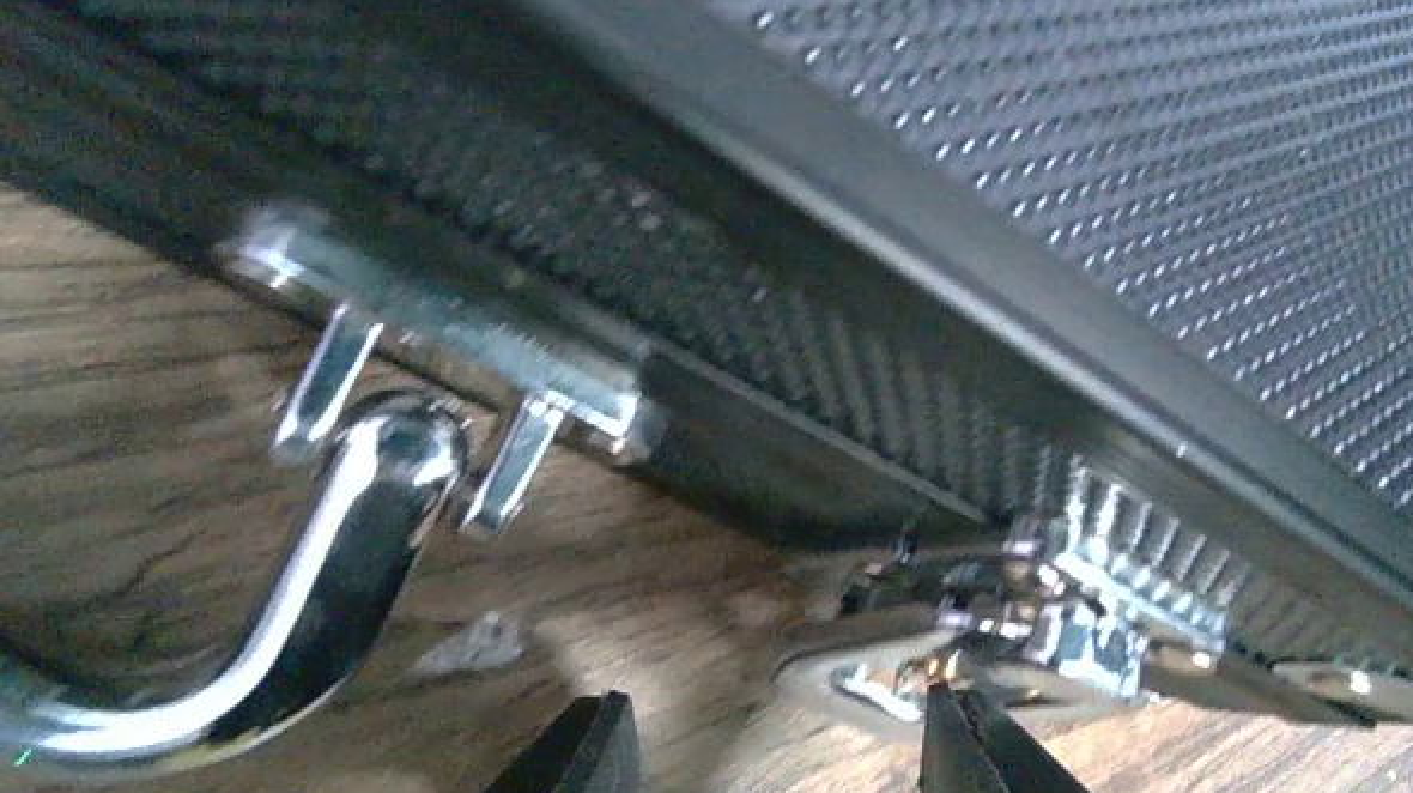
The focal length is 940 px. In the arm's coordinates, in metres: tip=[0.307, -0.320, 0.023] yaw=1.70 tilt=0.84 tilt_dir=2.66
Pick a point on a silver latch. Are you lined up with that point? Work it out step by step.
Silver latch: at (1052, 604)
Spot straight below the gripper: (721, 738)
Error right in the picture: about 0.006 m
Error up in the picture: about 0.014 m
Picture right, in the arm's axes = (cos(yaw), sin(yaw)) = (cos(1.70), sin(1.70)) = (-0.129, 0.992)
Picture up, in the arm's axes = (-sin(yaw), cos(yaw)) = (-0.992, -0.129)
Move = error right * picture right + error up * picture up = 0.006 * (-0.129, 0.992) + 0.014 * (-0.992, -0.129) = (-0.015, 0.004) m
New position = tip + move = (0.307, -0.320) + (-0.015, 0.004) = (0.292, -0.316) m
Distance to move = sqrt((-0.015)^2 + 0.004^2) = 0.016 m
Lined up (within 0.02 m)? 0.016 < 0.02, so yes
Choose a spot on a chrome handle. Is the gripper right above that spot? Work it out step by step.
Chrome handle: at (288, 592)
Spot straight below the gripper: (721, 738)
Error right in the picture: about -0.046 m
Error up in the picture: about 0.015 m
Picture right, in the arm's axes = (cos(yaw), sin(yaw)) = (cos(1.70), sin(1.70)) = (-0.129, 0.992)
Picture up, in the arm's axes = (-sin(yaw), cos(yaw)) = (-0.992, -0.129)
Move = error right * picture right + error up * picture up = -0.046 * (-0.129, 0.992) + 0.015 * (-0.992, -0.129) = (-0.009, -0.048) m
New position = tip + move = (0.307, -0.320) + (-0.009, -0.048) = (0.298, -0.368) m
Distance to move = sqrt((-0.009)^2 + (-0.048)^2) = 0.049 m
Lined up (within 0.02 m)? 0.049 >= 0.02, so no
